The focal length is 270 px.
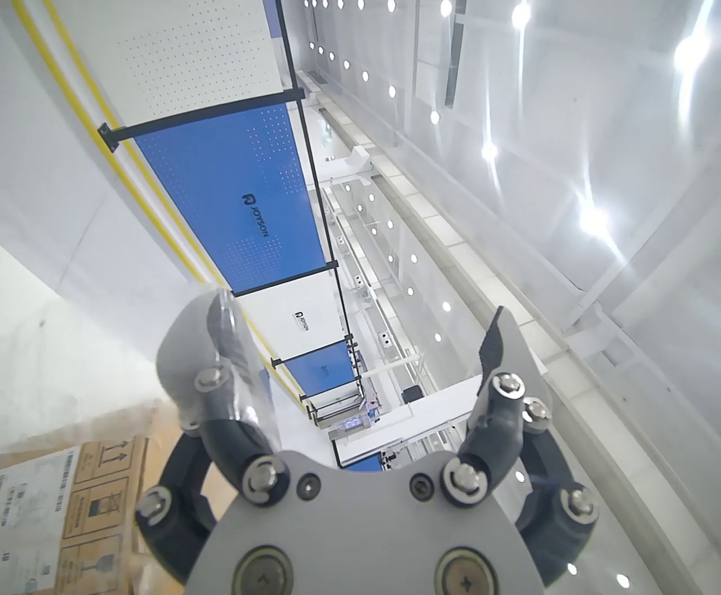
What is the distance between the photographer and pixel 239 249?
2.273 metres

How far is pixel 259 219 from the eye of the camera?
214.3 centimetres

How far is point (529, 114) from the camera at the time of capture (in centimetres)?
619.2

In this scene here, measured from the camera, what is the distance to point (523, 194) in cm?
699.2

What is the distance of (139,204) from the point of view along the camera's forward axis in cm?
163.8

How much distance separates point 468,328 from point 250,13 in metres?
8.265

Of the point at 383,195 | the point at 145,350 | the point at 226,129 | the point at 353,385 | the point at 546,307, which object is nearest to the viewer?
the point at 145,350

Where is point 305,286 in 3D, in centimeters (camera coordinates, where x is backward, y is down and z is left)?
(-280.8, -12.4, 63.5)

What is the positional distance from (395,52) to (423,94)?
7.348 ft

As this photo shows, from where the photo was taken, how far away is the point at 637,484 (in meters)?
4.643

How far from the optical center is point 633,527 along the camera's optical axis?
15.981 ft

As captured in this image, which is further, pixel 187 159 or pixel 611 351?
pixel 611 351

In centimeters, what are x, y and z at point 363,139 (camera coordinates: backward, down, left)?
(-1201.8, -718.9, 15.3)

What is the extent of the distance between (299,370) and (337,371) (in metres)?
0.627

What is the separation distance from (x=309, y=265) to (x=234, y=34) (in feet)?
5.538

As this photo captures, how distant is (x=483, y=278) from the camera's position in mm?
7978

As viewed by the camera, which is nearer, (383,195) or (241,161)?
(241,161)

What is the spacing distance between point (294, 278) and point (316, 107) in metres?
13.884

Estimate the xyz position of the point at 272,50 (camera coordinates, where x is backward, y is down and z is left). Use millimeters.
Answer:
(-1442, -1399, 532)

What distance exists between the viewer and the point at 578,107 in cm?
518.8

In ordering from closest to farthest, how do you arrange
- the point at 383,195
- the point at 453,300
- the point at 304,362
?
1. the point at 304,362
2. the point at 453,300
3. the point at 383,195

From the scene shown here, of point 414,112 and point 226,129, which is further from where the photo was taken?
point 414,112

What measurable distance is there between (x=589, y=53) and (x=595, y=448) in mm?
8125
